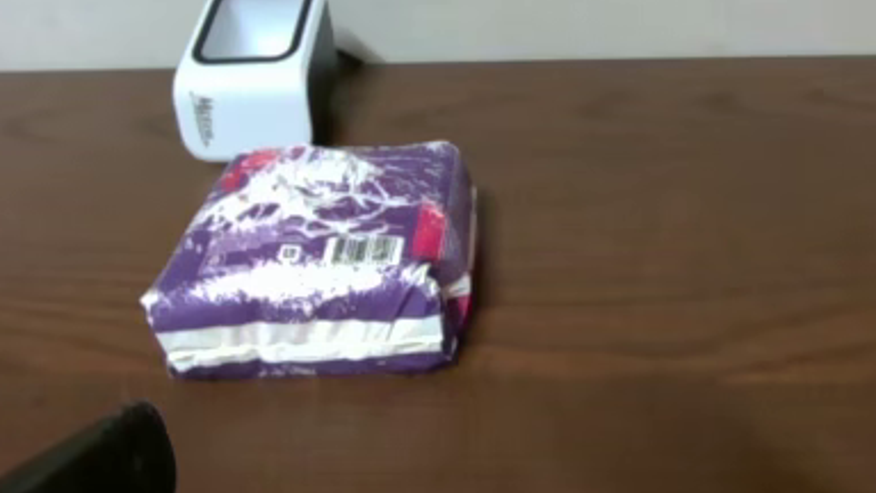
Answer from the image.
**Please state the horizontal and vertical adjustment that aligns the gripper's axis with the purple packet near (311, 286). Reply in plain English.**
Move the gripper 8.8 cm left and 9.1 cm down.

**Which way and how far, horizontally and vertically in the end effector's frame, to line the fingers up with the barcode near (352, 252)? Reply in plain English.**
To center the barcode near (352, 252) on the tool axis, the gripper moves 7.3 cm left and 8.3 cm down.

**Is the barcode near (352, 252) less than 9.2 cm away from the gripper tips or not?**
No.

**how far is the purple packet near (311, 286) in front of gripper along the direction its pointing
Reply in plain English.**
Around 18.3 cm to go.

